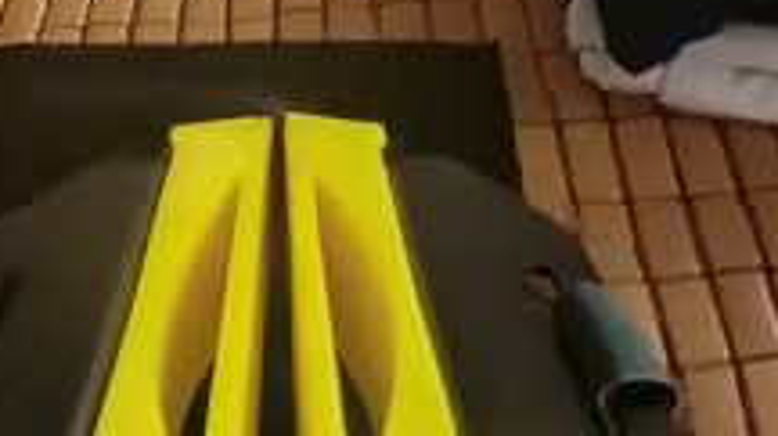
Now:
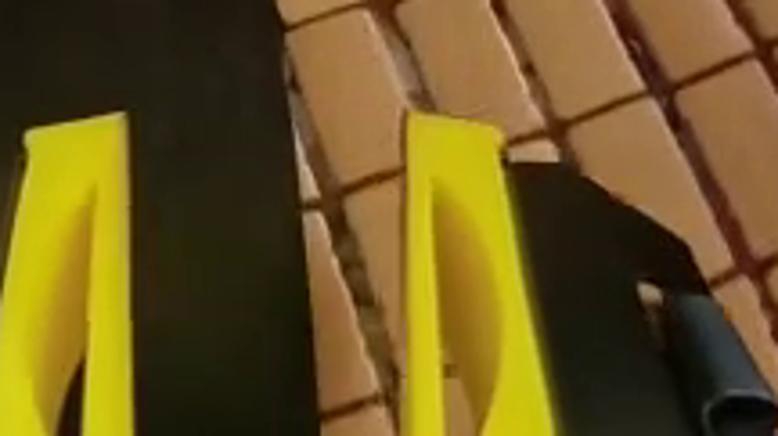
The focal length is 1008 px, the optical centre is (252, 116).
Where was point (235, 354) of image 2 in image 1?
out of view
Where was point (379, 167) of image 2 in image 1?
out of view
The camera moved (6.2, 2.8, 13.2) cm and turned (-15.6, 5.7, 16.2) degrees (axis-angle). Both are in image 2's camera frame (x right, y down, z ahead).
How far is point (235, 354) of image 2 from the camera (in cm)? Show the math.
Same point in image 1: out of view, so can't triangulate
Depth by eye ≈ 18.3 cm
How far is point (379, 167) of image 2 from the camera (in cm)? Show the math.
Same point in image 1: out of view, so can't triangulate
Depth by eye ≈ 19.5 cm
